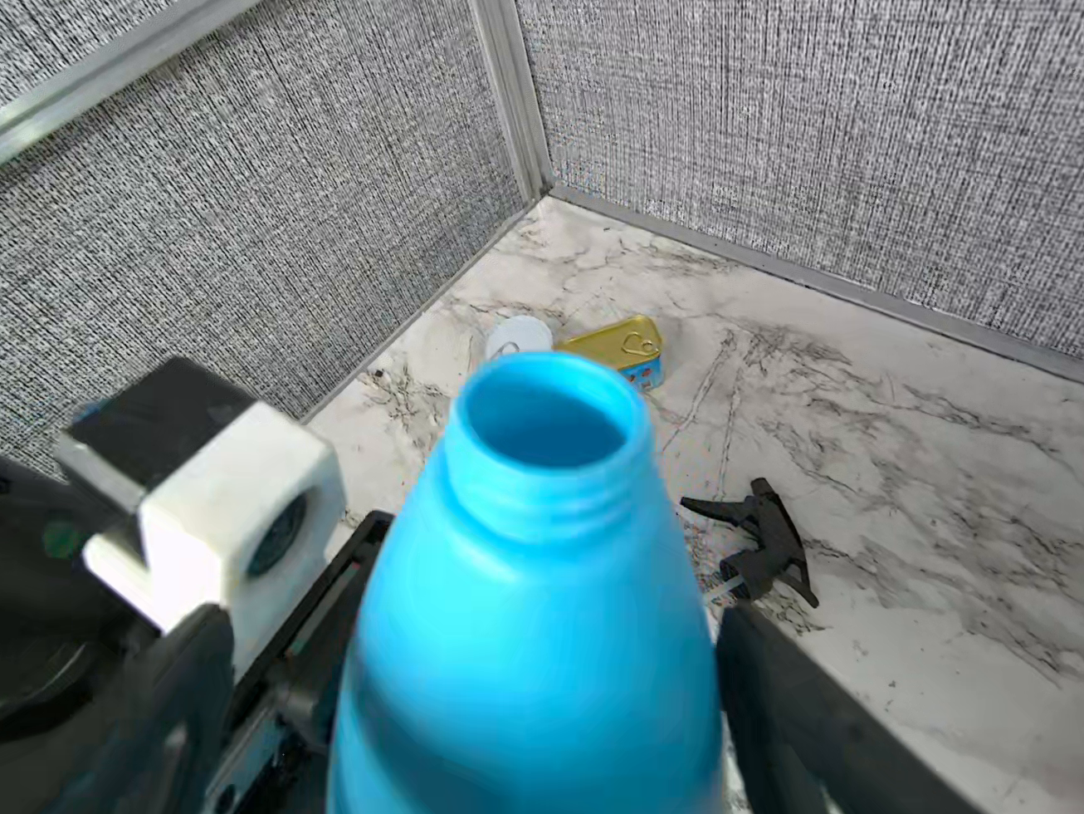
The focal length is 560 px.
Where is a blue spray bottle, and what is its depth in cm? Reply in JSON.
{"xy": [528, 700], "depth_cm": 7.2}
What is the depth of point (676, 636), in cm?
7.9
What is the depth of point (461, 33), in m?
0.697
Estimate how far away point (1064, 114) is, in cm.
38.5
